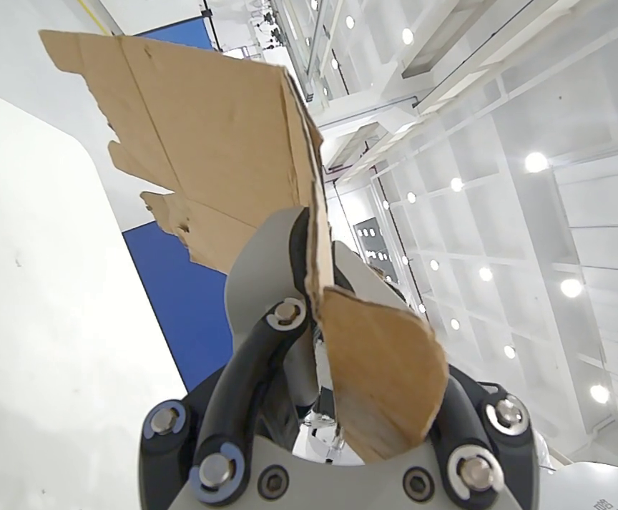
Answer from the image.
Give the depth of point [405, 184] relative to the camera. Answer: Looks like 6.47 meters.
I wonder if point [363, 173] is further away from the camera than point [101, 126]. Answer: yes
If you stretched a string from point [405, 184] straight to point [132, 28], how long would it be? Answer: Somewhere around 4.82 meters.
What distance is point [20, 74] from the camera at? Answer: Somewhere near 1.78 meters.
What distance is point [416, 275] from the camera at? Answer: Point [416, 275] sits about 7.28 meters away.
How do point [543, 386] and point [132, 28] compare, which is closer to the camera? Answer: I'd say point [132, 28].
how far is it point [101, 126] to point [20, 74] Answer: Straight line: 0.86 meters.
